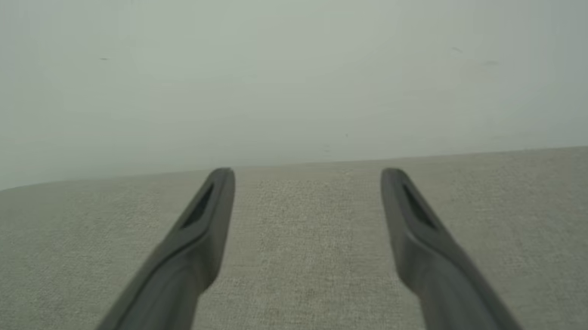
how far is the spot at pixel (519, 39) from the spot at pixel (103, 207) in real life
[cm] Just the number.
63.2
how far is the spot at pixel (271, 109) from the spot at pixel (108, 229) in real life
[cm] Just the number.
32.6
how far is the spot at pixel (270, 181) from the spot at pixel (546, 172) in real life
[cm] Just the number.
31.8
